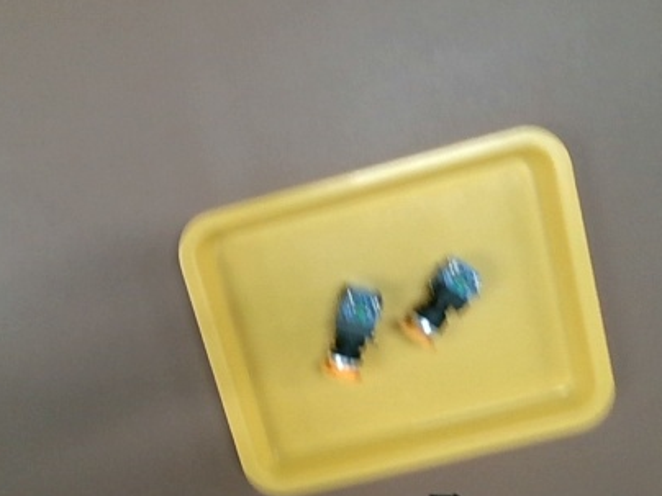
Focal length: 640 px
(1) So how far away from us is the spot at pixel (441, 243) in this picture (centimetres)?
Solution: Roughly 57 cm
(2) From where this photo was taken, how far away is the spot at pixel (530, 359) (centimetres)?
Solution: Roughly 58 cm
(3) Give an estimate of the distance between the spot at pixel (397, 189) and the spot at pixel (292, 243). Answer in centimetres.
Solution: Roughly 10 cm
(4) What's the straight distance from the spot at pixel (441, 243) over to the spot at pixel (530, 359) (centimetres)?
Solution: Roughly 13 cm
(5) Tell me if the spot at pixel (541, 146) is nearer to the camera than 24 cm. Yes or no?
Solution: No
